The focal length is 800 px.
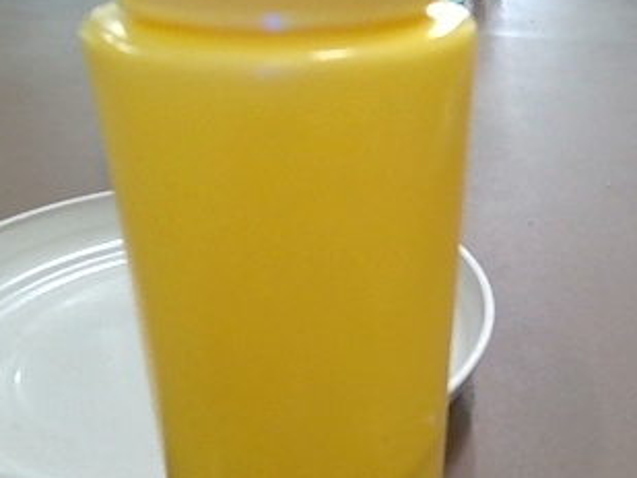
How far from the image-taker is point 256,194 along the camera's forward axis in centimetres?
8.6

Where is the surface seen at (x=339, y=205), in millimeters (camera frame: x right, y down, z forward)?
(2, -3, 87)

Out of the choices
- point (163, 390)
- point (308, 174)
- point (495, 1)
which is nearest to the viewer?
point (308, 174)

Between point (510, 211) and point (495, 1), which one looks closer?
point (510, 211)

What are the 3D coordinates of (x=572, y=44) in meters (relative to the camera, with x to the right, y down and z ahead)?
(0.242, -0.184, 0.767)

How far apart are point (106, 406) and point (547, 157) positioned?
324 mm

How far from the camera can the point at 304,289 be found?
0.091 m

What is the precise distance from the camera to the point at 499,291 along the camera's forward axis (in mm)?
323

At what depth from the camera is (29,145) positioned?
1.626 feet

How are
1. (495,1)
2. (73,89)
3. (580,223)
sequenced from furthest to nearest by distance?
(495,1), (73,89), (580,223)

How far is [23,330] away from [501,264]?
193 mm

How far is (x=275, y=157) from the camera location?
3.29 inches

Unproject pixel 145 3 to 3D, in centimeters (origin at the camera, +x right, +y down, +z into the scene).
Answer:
(-1.7, -2.3, 8.4)

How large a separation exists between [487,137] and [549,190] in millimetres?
93

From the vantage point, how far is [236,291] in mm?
92

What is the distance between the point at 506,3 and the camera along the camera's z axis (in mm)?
981

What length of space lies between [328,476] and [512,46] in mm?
707

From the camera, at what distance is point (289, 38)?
81 mm

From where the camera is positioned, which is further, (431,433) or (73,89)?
(73,89)

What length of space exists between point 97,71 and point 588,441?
7.61 inches

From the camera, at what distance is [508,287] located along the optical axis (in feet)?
1.064

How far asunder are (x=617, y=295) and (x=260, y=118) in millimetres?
270

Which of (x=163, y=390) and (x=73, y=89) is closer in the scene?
(x=163, y=390)
